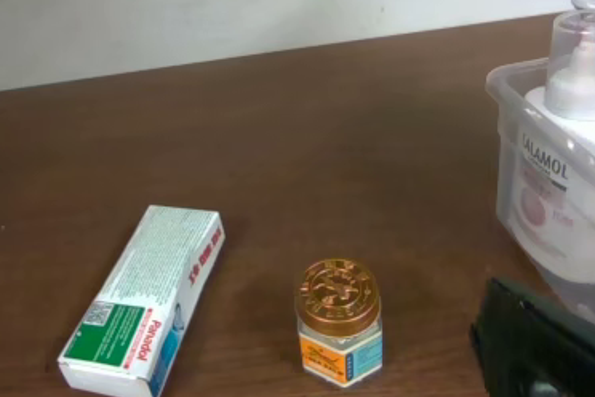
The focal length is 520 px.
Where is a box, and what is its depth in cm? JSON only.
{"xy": [117, 357], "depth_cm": 25.1}
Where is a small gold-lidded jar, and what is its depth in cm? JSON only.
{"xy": [336, 292], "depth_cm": 24.0}
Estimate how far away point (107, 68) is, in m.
0.638
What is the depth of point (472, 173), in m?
0.374
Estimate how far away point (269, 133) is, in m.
0.465
